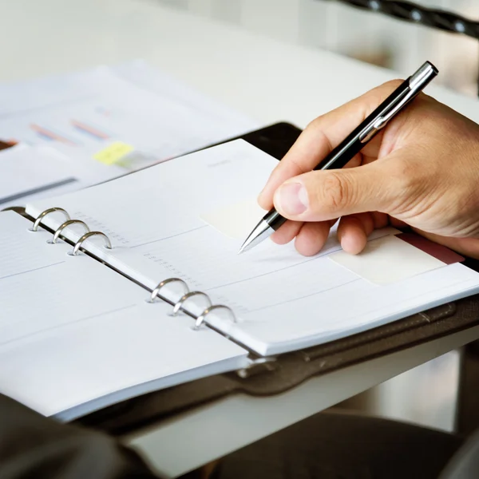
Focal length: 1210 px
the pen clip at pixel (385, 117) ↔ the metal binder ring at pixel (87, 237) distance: 162 millimeters
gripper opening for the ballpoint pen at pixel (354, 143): 9 millimeters
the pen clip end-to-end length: 37 millimeters
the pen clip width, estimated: 3 millimeters
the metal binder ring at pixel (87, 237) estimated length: 20 millimeters
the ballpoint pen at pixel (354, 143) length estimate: 136 millimeters
